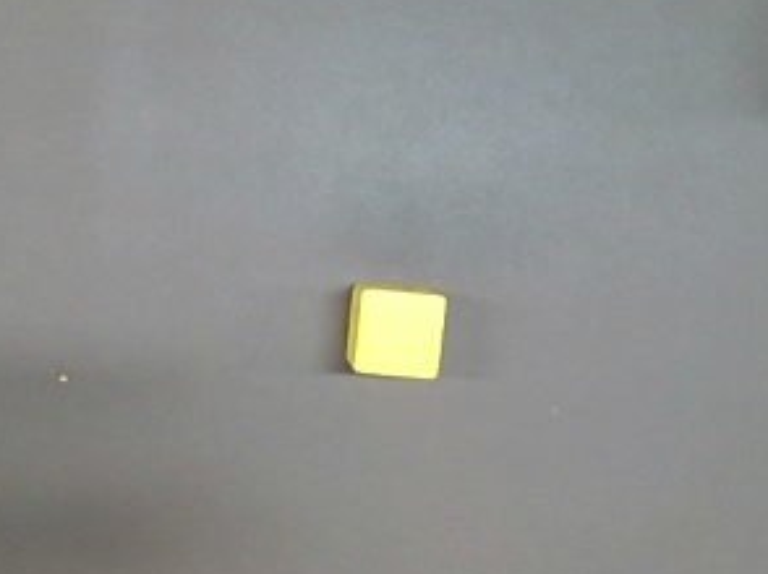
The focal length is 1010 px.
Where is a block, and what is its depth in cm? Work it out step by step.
Position in the image: (398, 332)
Opposite edges: (345, 327), (443, 338)
Apparent span = √((443 - 345)² + (338 - 327)²) = 99 px
Real span ≈ 5.8 cm
Distance from the camera = focal length · real span / apparent span = 1010 · 5.8 / 99 = 59.2 cm
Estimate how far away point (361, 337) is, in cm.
59.6
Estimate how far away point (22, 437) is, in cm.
65.2
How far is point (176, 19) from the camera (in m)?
0.599
